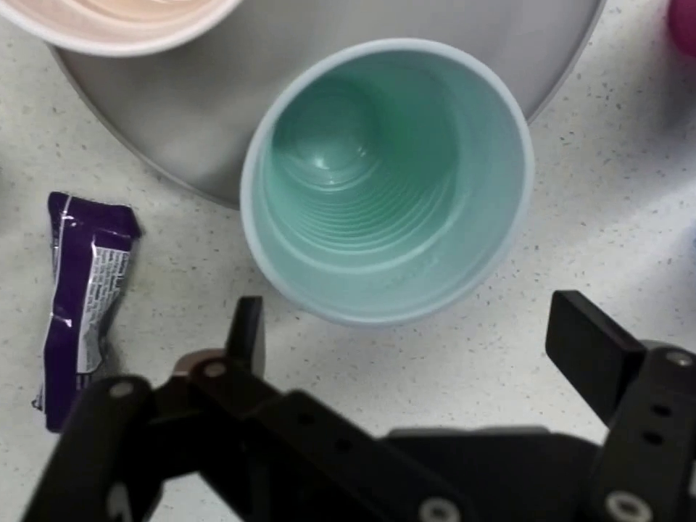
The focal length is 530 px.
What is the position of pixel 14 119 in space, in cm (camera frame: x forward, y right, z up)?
(24.6, -16.3, 6.9)

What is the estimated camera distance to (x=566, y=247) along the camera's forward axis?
33.3 cm

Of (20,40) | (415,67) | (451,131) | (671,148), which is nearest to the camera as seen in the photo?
(415,67)

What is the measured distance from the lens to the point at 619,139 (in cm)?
30.9

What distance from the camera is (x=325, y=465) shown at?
79mm

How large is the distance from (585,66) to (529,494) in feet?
0.869

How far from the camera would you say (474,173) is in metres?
0.198

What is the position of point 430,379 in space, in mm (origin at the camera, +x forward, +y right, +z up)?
(359, 54, -79)

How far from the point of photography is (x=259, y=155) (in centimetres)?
15.7

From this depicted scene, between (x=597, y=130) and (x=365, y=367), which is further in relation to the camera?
(x=365, y=367)

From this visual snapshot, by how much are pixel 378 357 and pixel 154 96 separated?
0.673 ft

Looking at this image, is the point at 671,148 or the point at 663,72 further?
the point at 671,148

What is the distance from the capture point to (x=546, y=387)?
380mm

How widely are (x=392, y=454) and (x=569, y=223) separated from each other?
280mm

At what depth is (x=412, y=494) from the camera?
0.073 m

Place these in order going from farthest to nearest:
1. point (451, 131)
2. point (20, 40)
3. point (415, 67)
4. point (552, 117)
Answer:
point (552, 117)
point (20, 40)
point (451, 131)
point (415, 67)

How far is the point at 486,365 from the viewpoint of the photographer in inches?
14.26

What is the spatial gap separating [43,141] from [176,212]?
0.239ft

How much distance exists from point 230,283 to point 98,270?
0.073 m

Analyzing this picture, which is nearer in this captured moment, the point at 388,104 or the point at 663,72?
the point at 388,104

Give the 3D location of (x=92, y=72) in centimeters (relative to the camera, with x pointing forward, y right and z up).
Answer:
(23.4, -11.8, 8.7)

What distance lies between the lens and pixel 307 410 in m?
0.091

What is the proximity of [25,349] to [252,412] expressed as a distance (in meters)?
0.270
